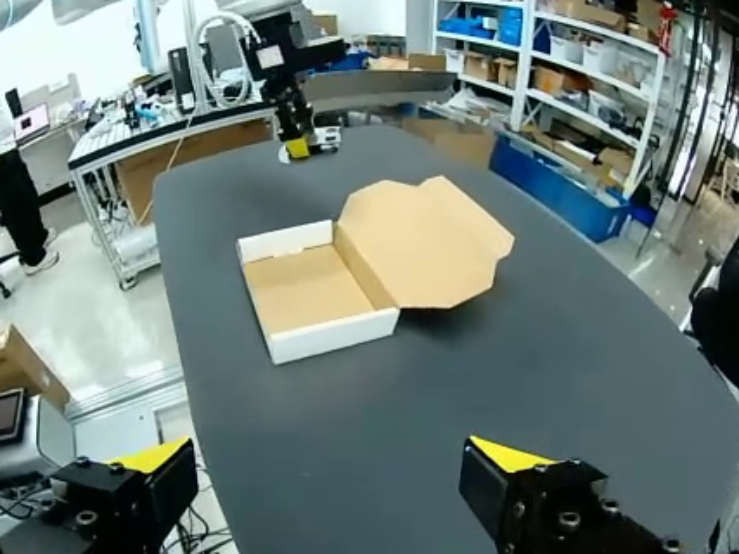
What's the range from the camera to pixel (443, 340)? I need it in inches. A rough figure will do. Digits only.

16

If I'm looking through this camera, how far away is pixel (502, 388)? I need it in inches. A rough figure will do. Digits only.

14

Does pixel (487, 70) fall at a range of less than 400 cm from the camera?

yes

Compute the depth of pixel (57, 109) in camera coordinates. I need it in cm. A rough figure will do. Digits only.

199

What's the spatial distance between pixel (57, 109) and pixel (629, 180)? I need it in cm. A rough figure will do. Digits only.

447

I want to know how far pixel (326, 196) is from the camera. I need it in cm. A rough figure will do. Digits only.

67

